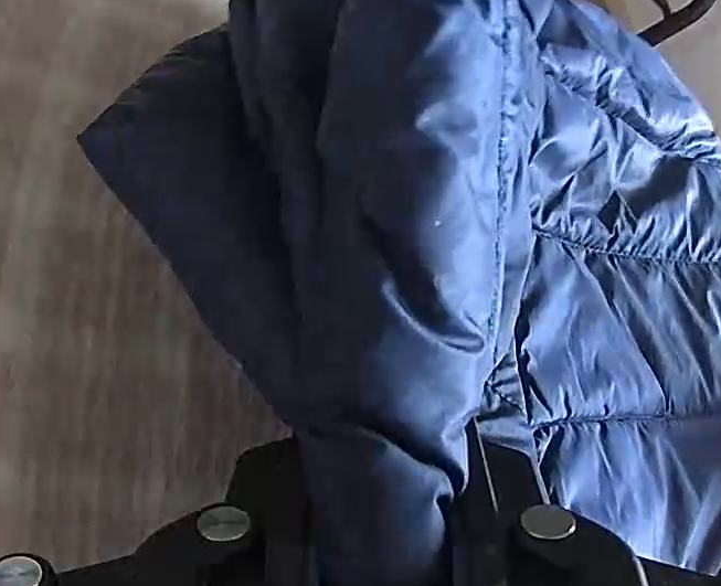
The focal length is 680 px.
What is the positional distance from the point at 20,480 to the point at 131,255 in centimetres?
7.3

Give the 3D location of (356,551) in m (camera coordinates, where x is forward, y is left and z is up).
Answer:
(0.086, 0.001, -0.035)

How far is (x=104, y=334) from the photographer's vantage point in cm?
18.1

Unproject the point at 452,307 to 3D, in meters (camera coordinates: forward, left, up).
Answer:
(0.091, -0.012, -0.002)

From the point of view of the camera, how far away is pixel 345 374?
90 millimetres

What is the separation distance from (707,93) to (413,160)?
1.56m

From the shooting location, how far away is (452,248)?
0.297 ft

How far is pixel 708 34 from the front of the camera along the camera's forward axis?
1.37 meters

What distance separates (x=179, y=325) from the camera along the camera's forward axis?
0.645ft

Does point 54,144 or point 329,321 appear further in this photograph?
point 54,144

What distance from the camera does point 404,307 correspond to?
9.0 cm

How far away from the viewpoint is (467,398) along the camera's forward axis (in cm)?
9.2

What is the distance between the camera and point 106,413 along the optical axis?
174mm

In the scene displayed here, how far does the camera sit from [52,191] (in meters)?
0.18

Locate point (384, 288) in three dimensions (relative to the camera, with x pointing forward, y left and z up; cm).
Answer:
(9.1, -0.3, 0.1)

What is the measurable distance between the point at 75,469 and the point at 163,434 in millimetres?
28

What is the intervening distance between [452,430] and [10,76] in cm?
17.3

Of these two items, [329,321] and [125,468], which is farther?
[125,468]

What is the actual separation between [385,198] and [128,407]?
120 millimetres

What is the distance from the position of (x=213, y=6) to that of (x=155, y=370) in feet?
0.47
